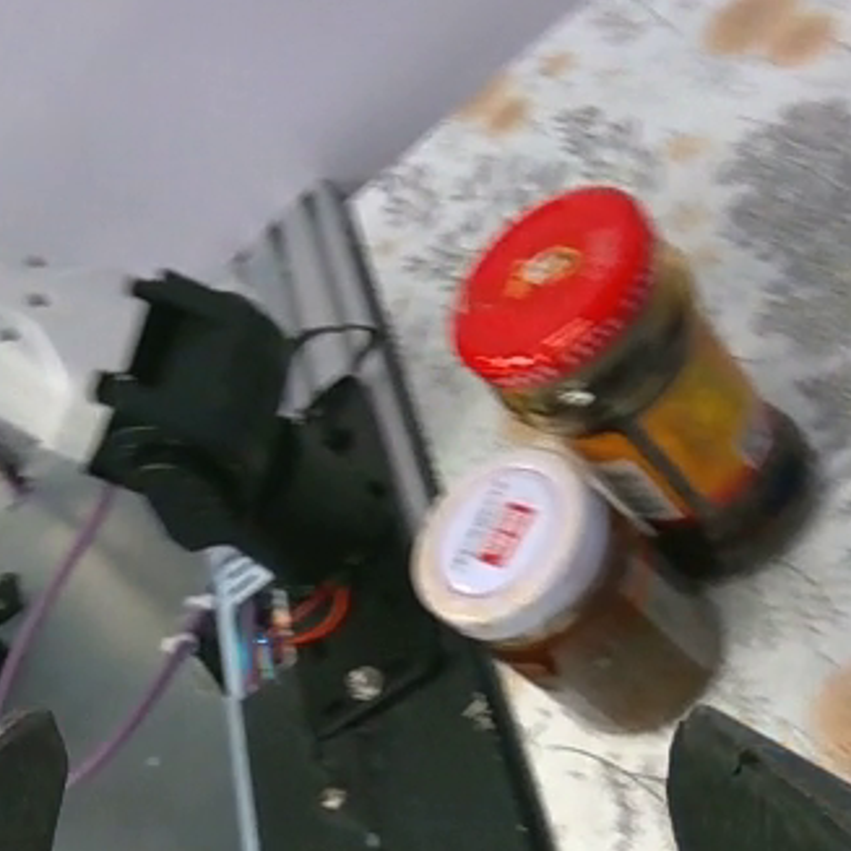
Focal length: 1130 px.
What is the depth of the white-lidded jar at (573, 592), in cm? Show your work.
Actual size ≈ 5.7 cm
Edge pixels: (504, 662), (637, 529)
Size in the image = √((637 - 504)² + (662 - 529)²) = 188 px
Depth = focal length × actual size / size in the image = 1130 × 5.7 / 188 = 34.3 cm
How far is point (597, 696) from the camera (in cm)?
36.2
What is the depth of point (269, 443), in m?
0.455
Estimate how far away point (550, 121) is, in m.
0.596
